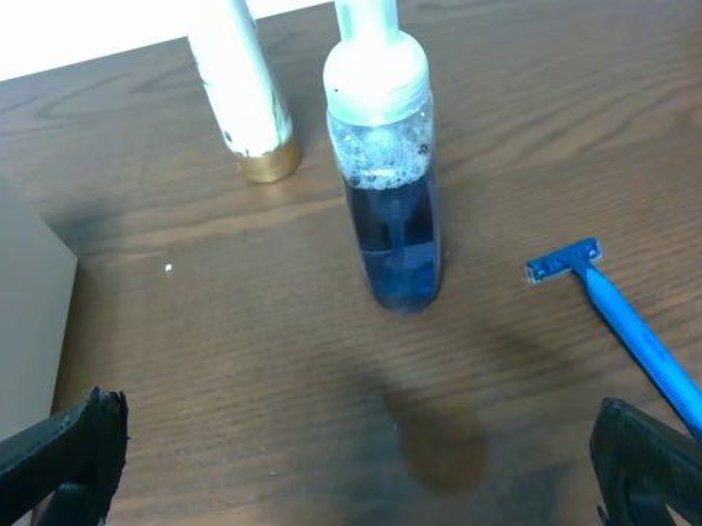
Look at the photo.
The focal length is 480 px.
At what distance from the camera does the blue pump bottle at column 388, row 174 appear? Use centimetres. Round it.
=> 19 cm.
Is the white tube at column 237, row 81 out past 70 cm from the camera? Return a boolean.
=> False
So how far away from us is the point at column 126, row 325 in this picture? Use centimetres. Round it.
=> 28 cm.
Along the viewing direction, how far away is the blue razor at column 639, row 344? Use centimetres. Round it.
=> 21 cm.
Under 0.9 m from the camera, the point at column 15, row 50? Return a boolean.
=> True
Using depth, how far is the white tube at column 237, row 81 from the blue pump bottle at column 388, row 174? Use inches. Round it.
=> 6 in.
